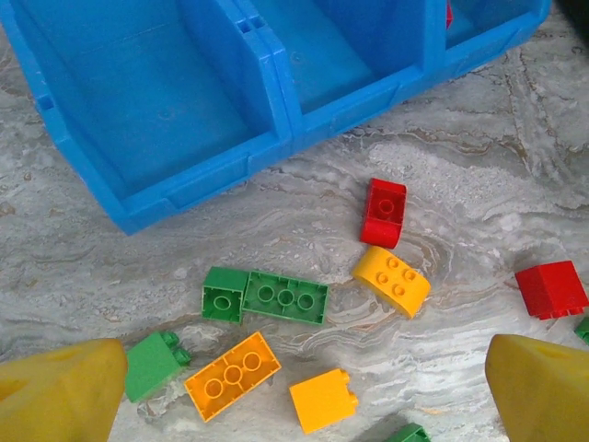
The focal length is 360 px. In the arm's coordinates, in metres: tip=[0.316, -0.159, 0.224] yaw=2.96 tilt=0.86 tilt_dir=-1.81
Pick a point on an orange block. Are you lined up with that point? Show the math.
Orange block: at (322, 401)
Going straight down, the gripper lands at: (286, 370)
Error right in the picture ≈ 0.025 m
Error up in the picture ≈ -0.020 m
Picture right, in the arm's axes = (cos(yaw), sin(yaw)) = (cos(2.96), sin(2.96)) = (-0.984, 0.181)
Picture up, in the arm's axes = (-sin(yaw), cos(yaw)) = (-0.181, -0.984)
Move = error right × picture right + error up × picture up = 0.025 × (-0.984, 0.181) + (-0.020) × (-0.181, -0.984) = (-0.021, 0.024) m
Target = tip + move = (0.316, -0.159) + (-0.021, 0.024) = (0.295, -0.135) m
Distance to move = √((-0.021)² + 0.024²) = 0.032 m
Lined up (within 0.02 m)? 0.032 ≥ 0.02, so no
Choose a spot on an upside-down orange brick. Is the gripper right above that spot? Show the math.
Upside-down orange brick: at (232, 374)
Going straight down, the gripper lands at: (286, 370)
Error right in the picture ≈ -0.040 m
Error up in the picture ≈ -0.002 m
Picture right, in the arm's axes = (cos(yaw), sin(yaw)) = (cos(2.96), sin(2.96)) = (-0.984, 0.181)
Picture up, in the arm's axes = (-sin(yaw), cos(yaw)) = (-0.181, -0.984)
Move = error right × picture right + error up × picture up = -0.040 × (-0.984, 0.181) + (-0.002) × (-0.181, -0.984) = (0.040, -0.005) m
Target = tip + move = (0.316, -0.159) + (0.040, -0.005) = (0.356, -0.164) m
Distance to move = √(0.040² + (-0.005)²) = 0.040 m
Lined up (within 0.02 m)? 0.040 ≥ 0.02, so no
